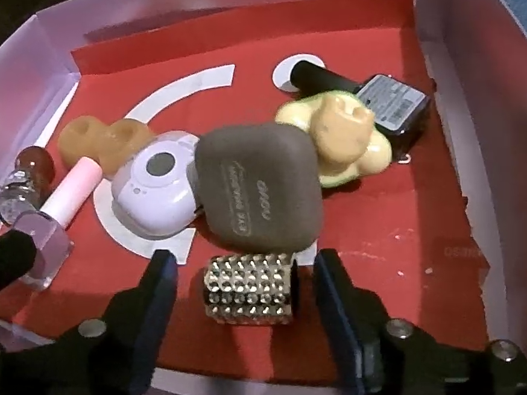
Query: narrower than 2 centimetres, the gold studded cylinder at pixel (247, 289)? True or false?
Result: false
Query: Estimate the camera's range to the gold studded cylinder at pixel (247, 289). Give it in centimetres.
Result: Roughly 12.3 centimetres.
